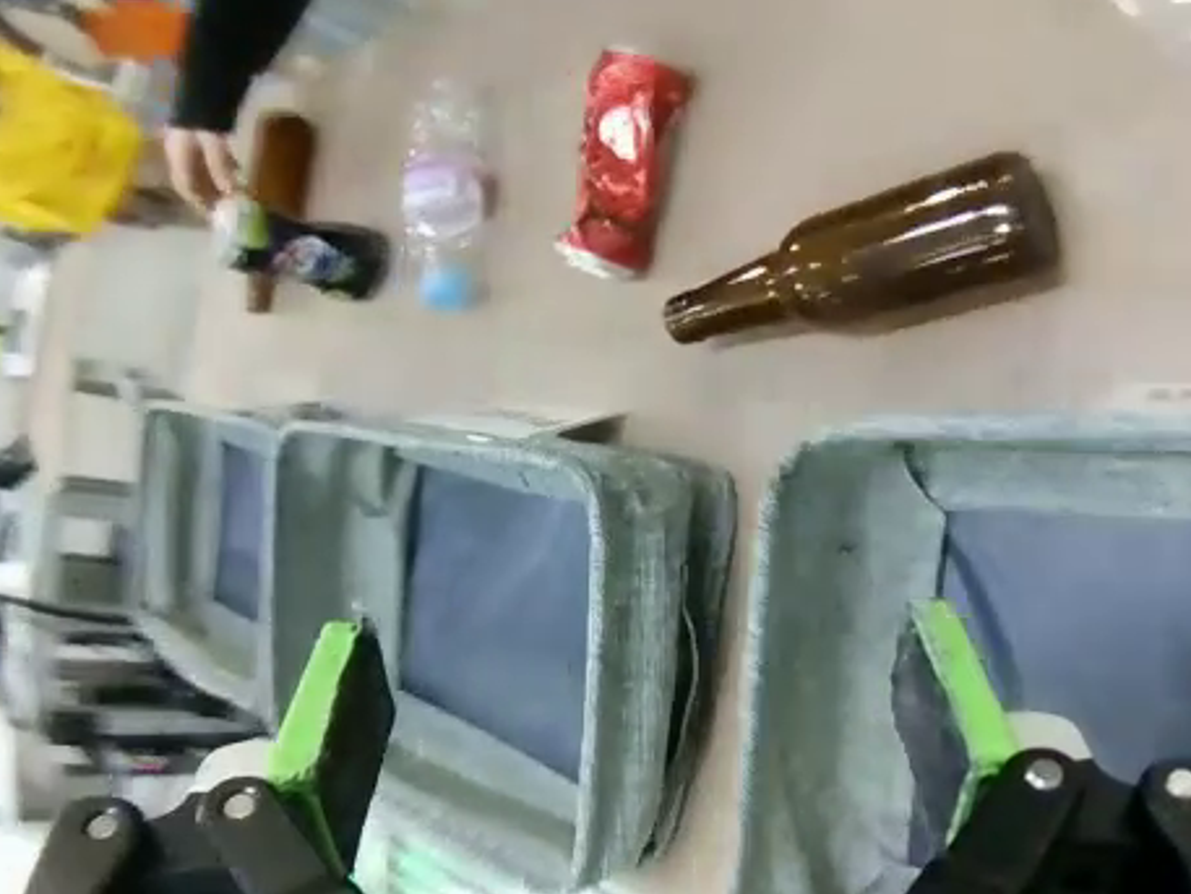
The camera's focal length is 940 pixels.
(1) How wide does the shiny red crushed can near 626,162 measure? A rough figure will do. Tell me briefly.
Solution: roughly 2 inches
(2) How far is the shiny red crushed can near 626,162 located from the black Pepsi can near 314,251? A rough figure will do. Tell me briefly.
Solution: Approximately 12 inches.
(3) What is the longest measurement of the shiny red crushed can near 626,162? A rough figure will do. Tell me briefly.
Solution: close to 5 inches
